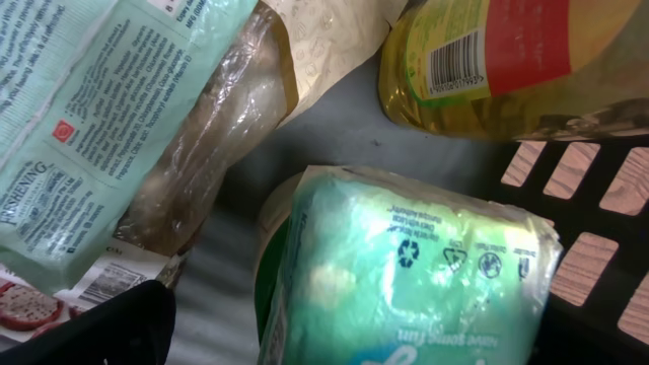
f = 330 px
the spot at [400, 38] distance from viewpoint:
5.7 inches
viewer distance to the spot at [197, 216]:
5.0 inches
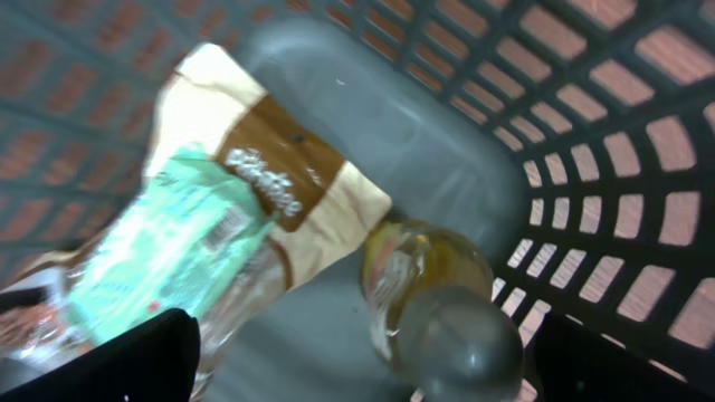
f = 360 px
the spot at [638, 60] distance from viewpoint:
5.1 inches
viewer distance to the spot at [129, 250]:
7.9 inches
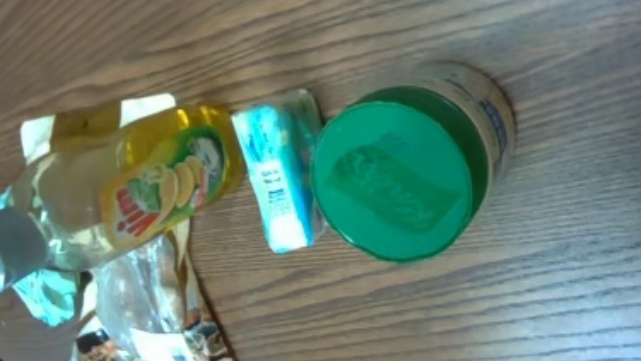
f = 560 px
the spot at [303, 31] distance from viewpoint:
11.8 inches
viewer distance to the spot at [159, 127]:
11.7 inches
